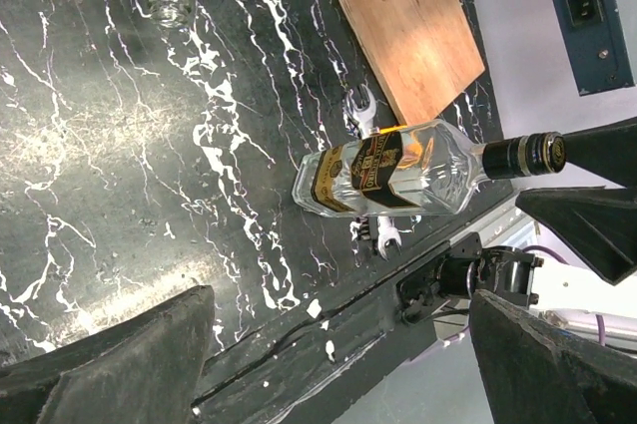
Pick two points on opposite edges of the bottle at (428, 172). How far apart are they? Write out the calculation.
Actual span ≈ 7.5 cm
Endpoints: (427, 123), (430, 214)
Apparent span = √((430 - 427)² + (214 - 123)²) = 91 px
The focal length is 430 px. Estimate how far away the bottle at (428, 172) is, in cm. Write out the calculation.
Distance from the camera = focal length · actual span / apparent span = 430 · 7.5 / 91 = 35.4 cm
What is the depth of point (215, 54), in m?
0.425
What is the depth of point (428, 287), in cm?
62.2
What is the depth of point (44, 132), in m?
0.336
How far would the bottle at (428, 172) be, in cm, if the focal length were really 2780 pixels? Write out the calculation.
Distance from the camera = focal length · actual span / apparent span = 2780 · 7.5 / 91 = 229.1 cm
